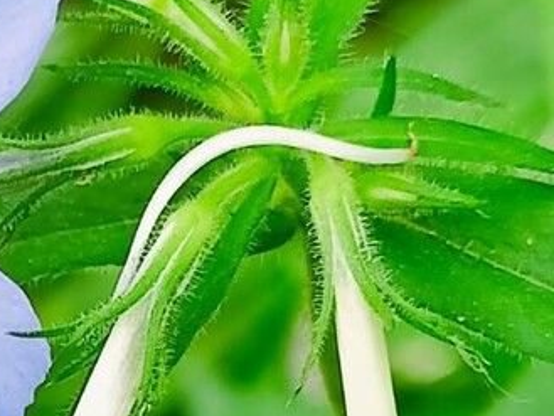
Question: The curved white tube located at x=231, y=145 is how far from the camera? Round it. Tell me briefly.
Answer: The curved white tube located at x=231, y=145 sits about 4 inches away.

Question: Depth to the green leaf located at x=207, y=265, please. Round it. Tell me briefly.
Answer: About 4 inches.

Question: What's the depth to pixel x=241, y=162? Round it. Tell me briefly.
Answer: It's 4 inches away.

